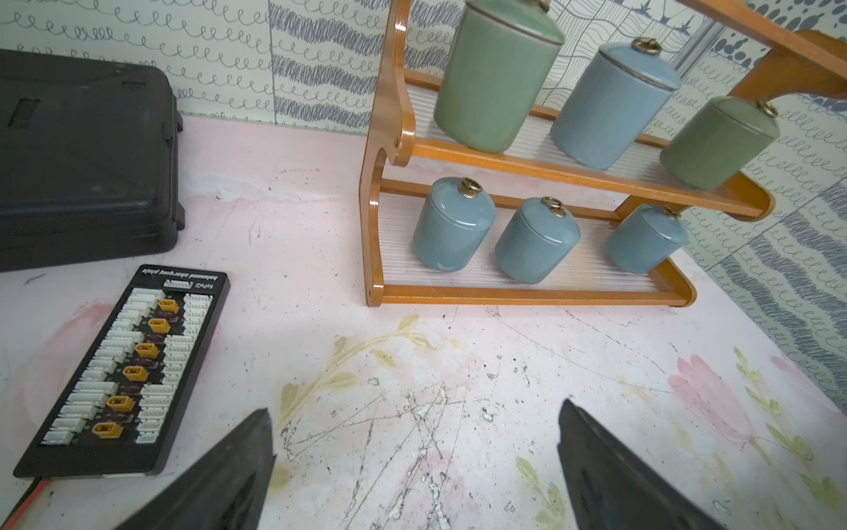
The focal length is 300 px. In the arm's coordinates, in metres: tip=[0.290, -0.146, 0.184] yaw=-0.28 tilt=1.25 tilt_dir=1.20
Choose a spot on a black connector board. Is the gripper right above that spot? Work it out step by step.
Black connector board: at (124, 366)
Going straight down, the gripper lands at: (353, 503)
Gap right in the picture ≈ -0.174 m
Gap up in the picture ≈ 0.065 m
Picture right, in the arm's axes = (cos(yaw), sin(yaw)) = (cos(-0.28), sin(-0.28)) = (0.961, -0.276)
Picture up, in the arm's axes = (-sin(yaw), cos(yaw)) = (0.276, 0.961)
Move = gap right × picture right + gap up × picture up = -0.174 × (0.961, -0.276) + 0.065 × (0.276, 0.961) = (-0.149, 0.110) m
Target = tip + move = (0.290, -0.146) + (-0.149, 0.110) = (0.141, -0.036) m
Distance to move = √((-0.149)² + 0.110²) = 0.185 m
Lined up (within 0.02 m)? 0.185 ≥ 0.02, so no
